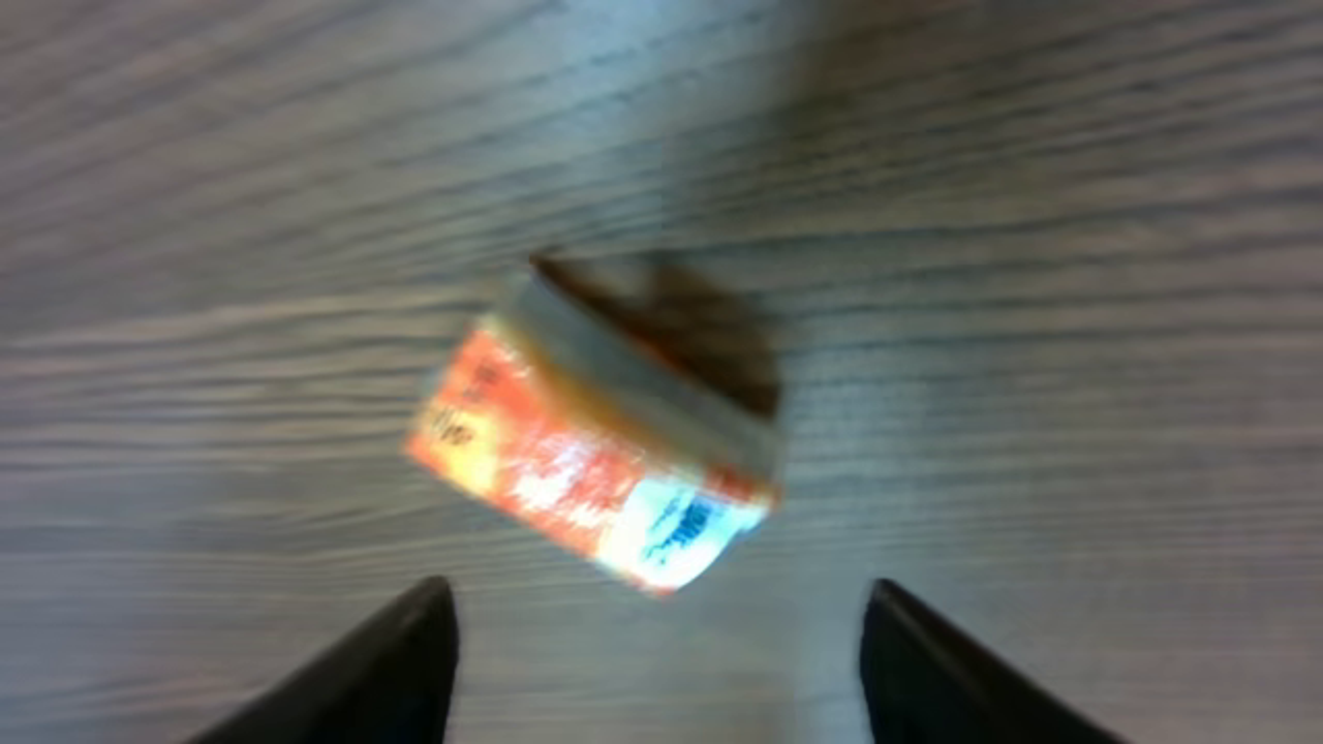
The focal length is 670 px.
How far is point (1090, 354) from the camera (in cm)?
14.5
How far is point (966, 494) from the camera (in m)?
0.171
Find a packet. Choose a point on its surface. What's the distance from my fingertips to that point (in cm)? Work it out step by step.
Where the fingertips would meet: at (654, 615), depth ≈ 9.5 cm
Packet: at (571, 432), depth ≈ 13.9 cm
Ahead = object depth - fingertip depth = 13.9 - 9.5 = 4.4 cm
Right of the fingertips ≈ -1.7 cm
Down from the fingertips ≈ -2.2 cm
Straight-line distance = sqrt(ahead^2 + right^2 + down^2) = sqrt(4.4^2 + (-1.7)^2 + (-2.2)^2) = 5.2 cm
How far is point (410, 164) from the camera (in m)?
0.147
